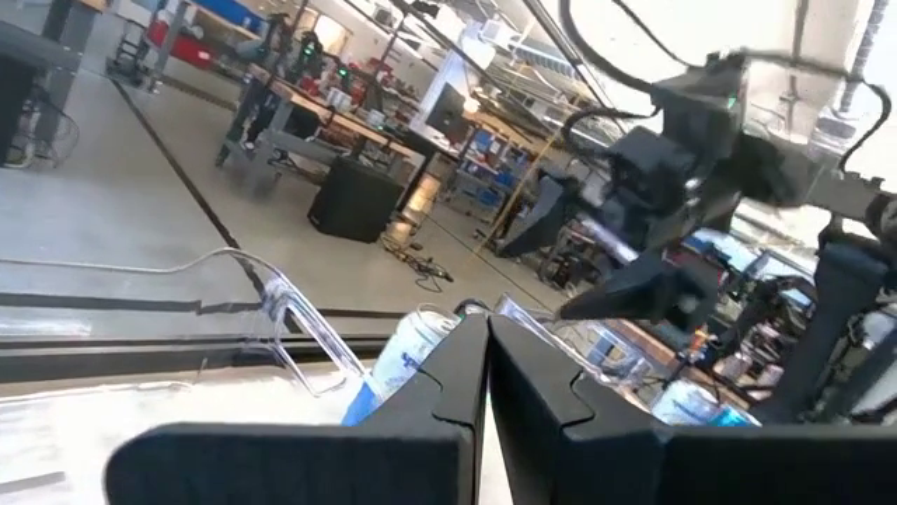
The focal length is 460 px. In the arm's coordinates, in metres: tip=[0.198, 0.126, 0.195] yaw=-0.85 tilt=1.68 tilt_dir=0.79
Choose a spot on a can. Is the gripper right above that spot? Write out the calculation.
Can: pixel (428, 323)
Going straight down, the gripper lands: below the image
Gap right in the image ≈ 0.014 m
Gap up in the image ≈ 0.222 m
Image right, in the arm's axes = (cos(yaw), sin(yaw)) = (cos(-0.85), sin(-0.85)) = (0.660, -0.751)
Image up, in the arm's axes = (-sin(yaw), cos(yaw)) = (0.751, 0.660)
Move = gap right × image right + gap up × image up = 0.014 × (0.660, -0.751) + 0.222 × (0.751, 0.660) = (0.176, 0.136) m
Goal = tip + move = (0.198, 0.126) + (0.176, 0.136) = (0.374, 0.262) m
Length of the move = √(0.176² + 0.136²) = 0.222 m
Lined up (within 0.02 m)? 0.222 ≥ 0.02, so no
